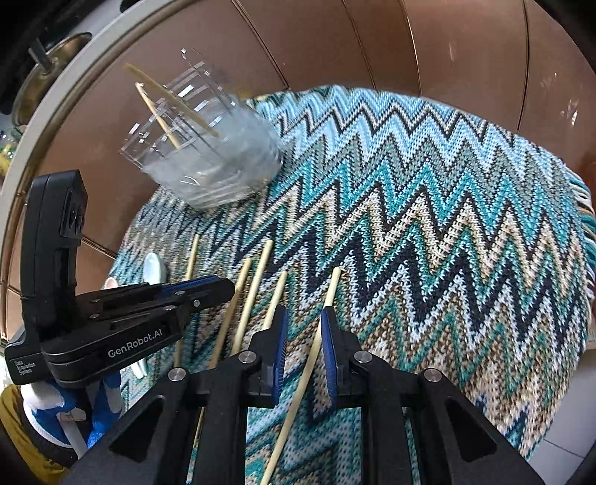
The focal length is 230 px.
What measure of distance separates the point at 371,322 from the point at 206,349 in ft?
0.464

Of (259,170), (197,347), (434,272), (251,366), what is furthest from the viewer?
(259,170)

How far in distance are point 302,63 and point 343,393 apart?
1.967ft

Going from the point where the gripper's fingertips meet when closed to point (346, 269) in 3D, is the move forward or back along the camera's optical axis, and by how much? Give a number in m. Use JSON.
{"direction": "forward", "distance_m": 0.033}

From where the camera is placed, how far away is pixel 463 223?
0.137m

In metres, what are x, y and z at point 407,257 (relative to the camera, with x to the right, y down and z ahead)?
(0.072, 0.003, 0.147)

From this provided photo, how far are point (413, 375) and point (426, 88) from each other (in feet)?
3.439

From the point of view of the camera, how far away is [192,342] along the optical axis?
18.8 cm

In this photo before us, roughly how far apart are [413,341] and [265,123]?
224 mm

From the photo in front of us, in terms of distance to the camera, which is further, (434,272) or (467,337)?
(434,272)

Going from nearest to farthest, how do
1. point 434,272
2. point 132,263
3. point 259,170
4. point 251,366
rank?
point 251,366 < point 434,272 < point 259,170 < point 132,263

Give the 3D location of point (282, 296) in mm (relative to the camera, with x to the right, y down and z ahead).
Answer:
(-16, 32, 173)

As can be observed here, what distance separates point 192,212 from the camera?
274 millimetres

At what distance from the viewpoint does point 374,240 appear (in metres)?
0.162

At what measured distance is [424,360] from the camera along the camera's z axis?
114 millimetres

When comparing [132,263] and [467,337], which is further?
[132,263]

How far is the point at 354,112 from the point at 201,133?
0.177m

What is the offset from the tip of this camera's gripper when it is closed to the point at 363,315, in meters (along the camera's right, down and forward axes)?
(0.038, 0.004, 0.014)

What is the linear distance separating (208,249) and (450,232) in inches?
8.81

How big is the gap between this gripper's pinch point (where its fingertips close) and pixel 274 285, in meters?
0.057

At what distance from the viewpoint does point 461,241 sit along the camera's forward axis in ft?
0.438

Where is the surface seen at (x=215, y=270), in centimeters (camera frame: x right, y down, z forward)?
(-8.6, 1.6, 21.2)

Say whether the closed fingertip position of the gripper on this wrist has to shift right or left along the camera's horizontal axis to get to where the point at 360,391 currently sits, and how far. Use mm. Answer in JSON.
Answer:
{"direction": "right", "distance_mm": 18}

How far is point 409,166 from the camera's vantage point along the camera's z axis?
0.176 meters

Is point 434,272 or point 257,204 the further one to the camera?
point 257,204

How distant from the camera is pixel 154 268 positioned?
0.231 metres

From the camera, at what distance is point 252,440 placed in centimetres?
12.9
